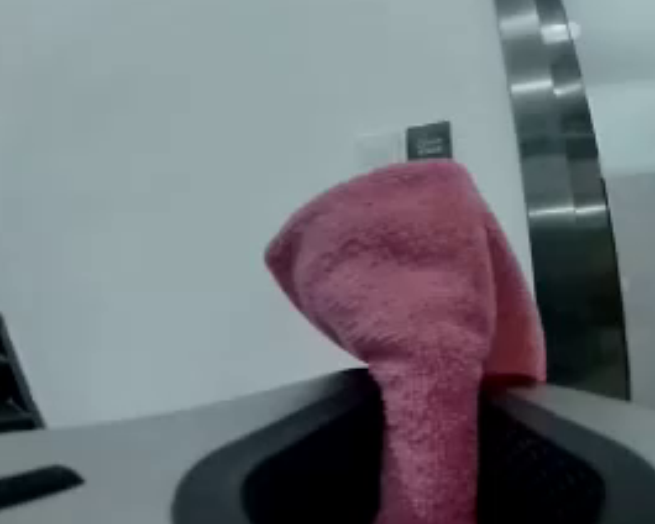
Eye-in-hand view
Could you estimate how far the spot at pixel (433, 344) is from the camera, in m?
0.092 m
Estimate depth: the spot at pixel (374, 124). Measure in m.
0.681 m
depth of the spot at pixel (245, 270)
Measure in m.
0.798 m
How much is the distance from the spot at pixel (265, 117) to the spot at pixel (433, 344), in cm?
81.7 cm
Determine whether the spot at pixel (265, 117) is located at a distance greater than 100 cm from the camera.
nope
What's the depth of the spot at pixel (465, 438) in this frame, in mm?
91 mm
